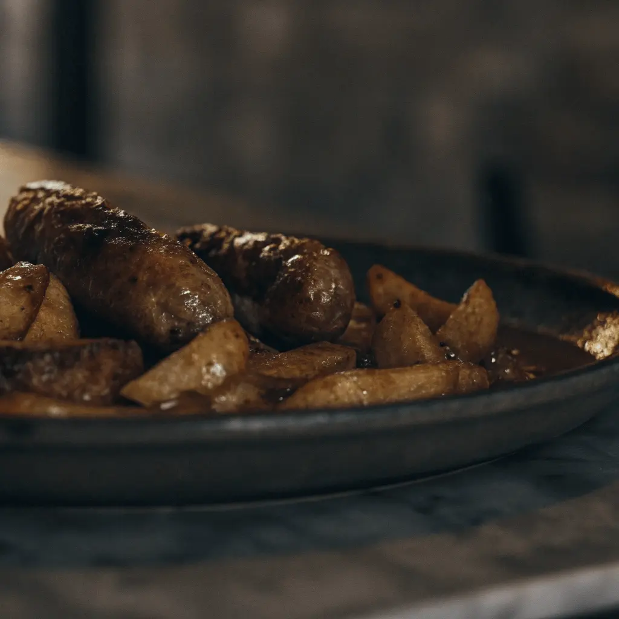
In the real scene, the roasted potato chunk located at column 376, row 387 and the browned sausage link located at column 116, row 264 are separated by 10 centimeters, point to point.
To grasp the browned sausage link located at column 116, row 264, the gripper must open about 3 centimeters.
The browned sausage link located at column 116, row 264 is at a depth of 45 centimeters.
